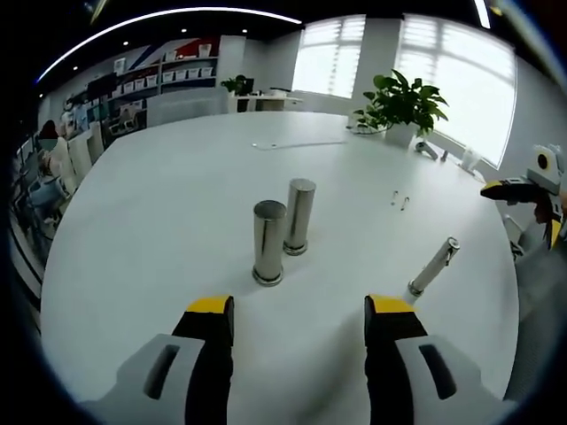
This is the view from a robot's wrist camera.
- camera proximity the point at (314, 204) vs the point at (383, 262): the point at (383, 262)
- the point at (443, 281) camera range: 15.3 cm
- depth to the point at (407, 173): 40.6 cm
